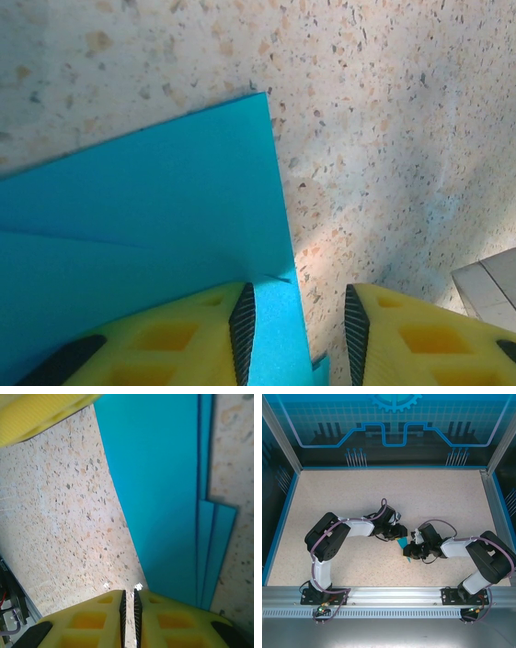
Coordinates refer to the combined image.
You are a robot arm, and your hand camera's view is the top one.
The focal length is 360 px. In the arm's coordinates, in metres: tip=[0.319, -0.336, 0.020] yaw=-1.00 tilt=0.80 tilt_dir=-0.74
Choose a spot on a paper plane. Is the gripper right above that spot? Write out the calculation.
Paper plane: at (138, 215)
Going straight down, the gripper lands at: (274, 283)
Error right in the picture ≈ -0.034 m
Error up in the picture ≈ 0.032 m
Picture right, in the arm's axes = (cos(yaw), sin(yaw)) = (cos(-1.00), sin(-1.00)) = (0.540, -0.841)
Picture up, in the arm's axes = (-sin(yaw), cos(yaw)) = (0.841, 0.540)
Move = error right × picture right + error up × picture up = -0.034 × (0.540, -0.841) + 0.032 × (0.841, 0.540) = (0.009, 0.046) m
Goal = tip + move = (0.319, -0.336) + (0.009, 0.046) = (0.328, -0.290) m
Length of the move = √(0.009² + 0.046²) = 0.047 m
Lined up (within 0.02 m)? 0.047 ≥ 0.02, so no
